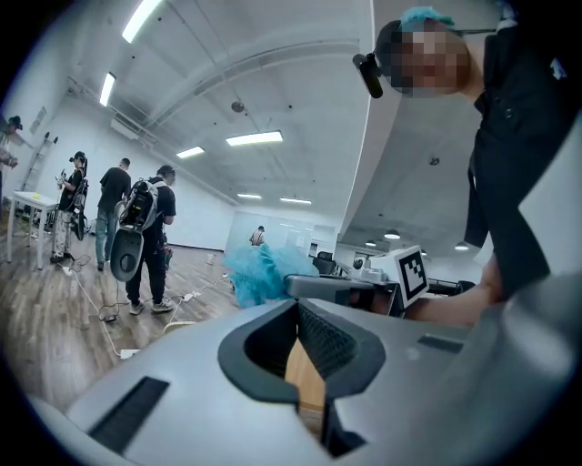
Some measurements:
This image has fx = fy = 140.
- Is the point at (277, 240) nearer the camera than the point at (226, 133), or is it the reverse? Tell me briefly.
- Pretty sure it's the point at (226, 133).
- Would you say the point at (346, 221) or the point at (363, 166) is farther from the camera? Tell me briefly.
- The point at (346, 221) is the more distant one.
- Estimate the camera's range to the point at (274, 148). (in metres) Tell me briefly.
- Approximately 3.64 meters.
